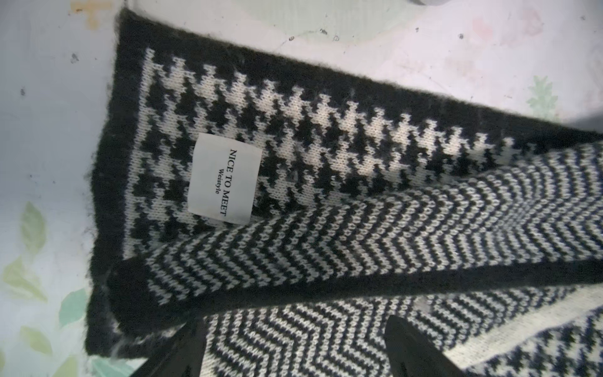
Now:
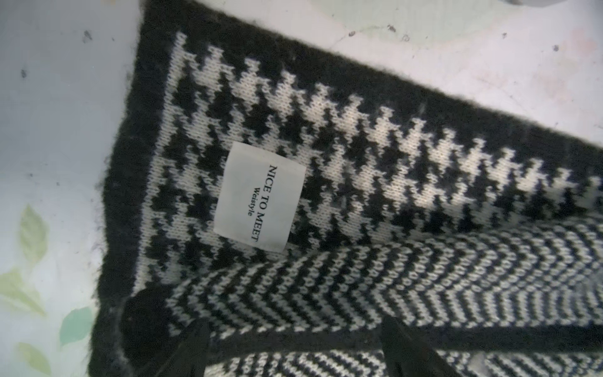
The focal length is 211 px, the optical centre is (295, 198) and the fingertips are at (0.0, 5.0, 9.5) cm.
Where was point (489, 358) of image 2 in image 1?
[430, 299]
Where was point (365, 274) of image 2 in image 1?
[312, 228]
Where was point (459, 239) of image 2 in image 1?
[391, 195]
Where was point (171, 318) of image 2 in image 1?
[149, 274]
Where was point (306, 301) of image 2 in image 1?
[263, 254]
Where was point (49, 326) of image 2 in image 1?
[49, 309]
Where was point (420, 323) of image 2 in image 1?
[368, 272]
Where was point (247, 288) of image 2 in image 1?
[213, 245]
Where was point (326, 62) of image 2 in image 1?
[270, 62]
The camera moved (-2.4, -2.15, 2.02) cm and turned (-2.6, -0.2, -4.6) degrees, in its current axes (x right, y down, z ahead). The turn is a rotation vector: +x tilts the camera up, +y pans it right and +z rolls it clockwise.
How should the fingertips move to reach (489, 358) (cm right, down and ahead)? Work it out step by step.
Same point in image 1: (430, 299)
Lens distortion: small
Without the rotation = (430, 299) rotated by (2.6, 0.2, 4.6) degrees = (420, 298)
Parallax in x = 420 - 489 = -69 px
Pixels from centre = 420 - 295 = 125 px
Depth = (focal length · move right - pixels from centre · move ahead) / parallax = (211 · (-2.4) - 125 · 2.02) / (-69) = (-506.4 - 252.5) / (-69) = -758.9 / (-69) = 11.0 cm
Right of the camera ≈ 10.1 cm
Down from the camera ≈ 7.8 cm
From the fingertips = (right, down, depth) - fingertips = (10.1, 7.8, 11.0) - (0.0, 5.0, 9.5) = (10.1, 2.8, 1.5) cm
Between the fingers? no
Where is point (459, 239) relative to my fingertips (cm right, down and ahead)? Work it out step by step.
Same point in image 1: (391, 195)
Lens distortion: small
Without the rotation = (391, 195) rotated by (2.6, 0.2, 4.6) degrees = (392, 193)
Parallax in x = 392 - 459 = -67 px
Pixels from centre = 392 - 295 = 97 px
Depth = (focal length · move right - pixels from centre · move ahead) / parallax = (211 · (-2.4) - 97 · 2.02) / (-67) = (-506.4 - 195.94) / (-67) = -702.34 / (-67) = 10.5 cm
Right of the camera = (x - centre x) · depth / focal length = (459 - 295) · 10.5 / 211 = 8.2 cm
Down from the camera = (y - centre y) · depth / focal length = (239 - 198) · 10.5 / 211 = 2.0 cm
From the fingertips = (right, down, depth) - fingertips = (8.2, 2.0, 10.5) - (0.0, 5.0, 9.5) = (8.2, -3.0, 1.0) cm
Between the fingers? no
